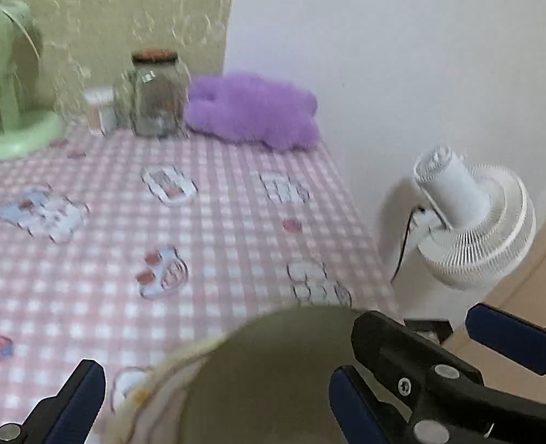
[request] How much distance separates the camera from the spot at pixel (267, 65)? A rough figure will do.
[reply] Roughly 56 cm from the viewpoint.
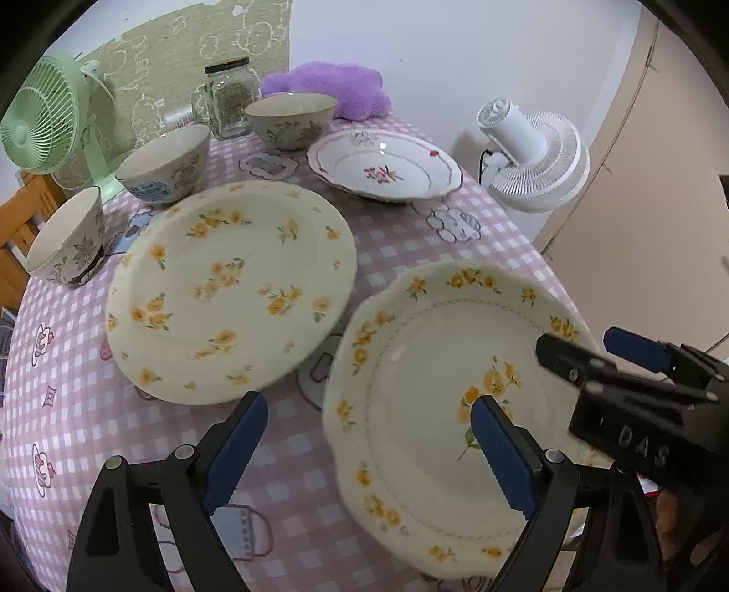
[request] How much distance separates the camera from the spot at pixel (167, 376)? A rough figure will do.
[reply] Roughly 13 cm from the viewpoint.
